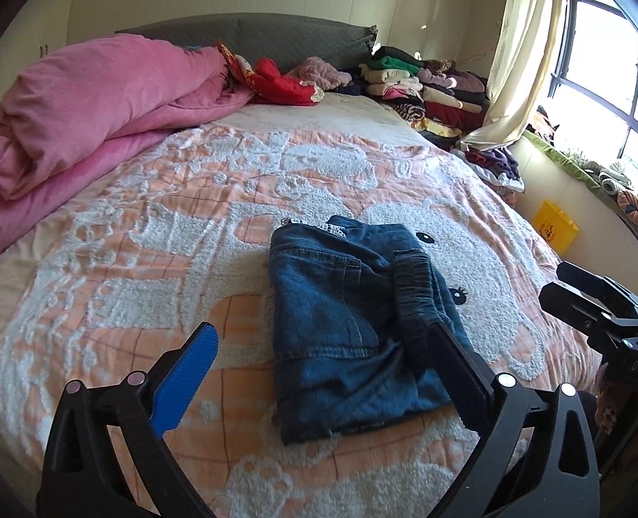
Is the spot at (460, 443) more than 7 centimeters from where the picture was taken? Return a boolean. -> true
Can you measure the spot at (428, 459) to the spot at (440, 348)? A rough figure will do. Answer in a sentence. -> The spot at (440, 348) lies at a distance from the spot at (428, 459) of about 15 centimeters.
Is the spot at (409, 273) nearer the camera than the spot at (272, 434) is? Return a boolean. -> false
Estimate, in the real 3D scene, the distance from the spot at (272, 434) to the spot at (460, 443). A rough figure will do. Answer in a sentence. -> The Euclidean distance from the spot at (272, 434) to the spot at (460, 443) measures 17 centimeters.
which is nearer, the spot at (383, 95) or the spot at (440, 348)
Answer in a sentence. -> Of the spot at (383, 95) and the spot at (440, 348), the one in front from the camera's view is the spot at (440, 348).
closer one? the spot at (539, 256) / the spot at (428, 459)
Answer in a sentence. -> The nearer to the camera, of the spot at (539, 256) and the spot at (428, 459), is the spot at (428, 459).
